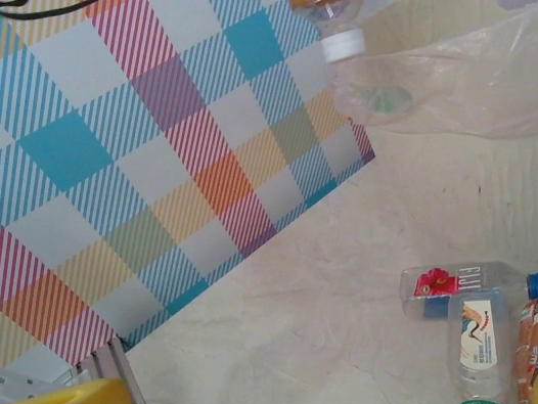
Operator: If we only count the gripper's forward direction, how far is the Fiji bottle at pixel (459,281) from the fingertips, in m?
Robot: The approach depth from the fingertips to the Fiji bottle at pixel (459,281) is about 0.315 m.
Operator: Quick one: is the Fiji bottle at pixel (459,281) leftward of the tool tip? True or false?
Robot: false
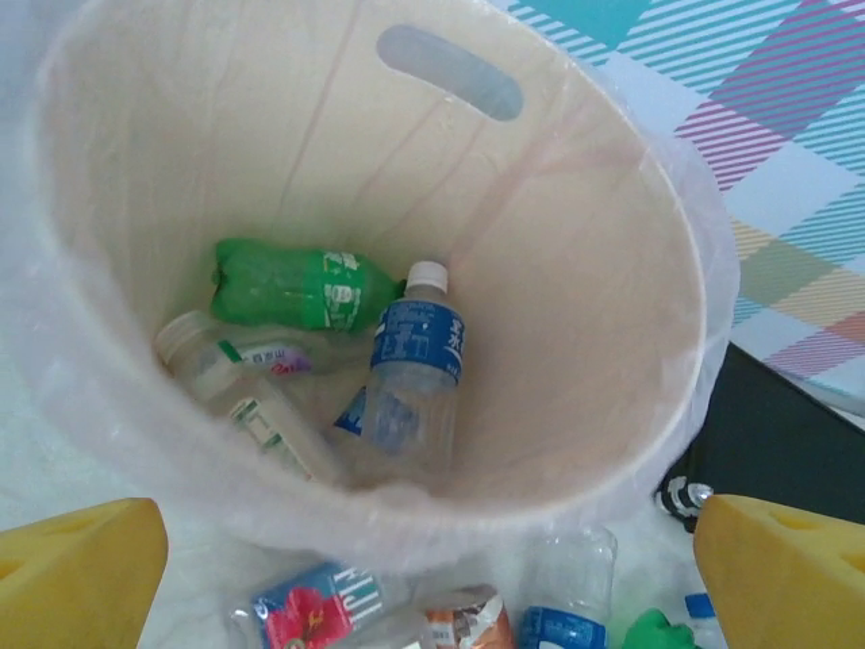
Operator: If we only count the gripper's forward direction, how far is the bin at pixel (581,271) from the fingertips, in m?
Robot: The approach depth from the fingertips to the bin at pixel (581,271) is about 0.222 m.
Operator: Quick one: is the green bottle at pixel (304,287) leftward of the tool tip? True or false?
Robot: true
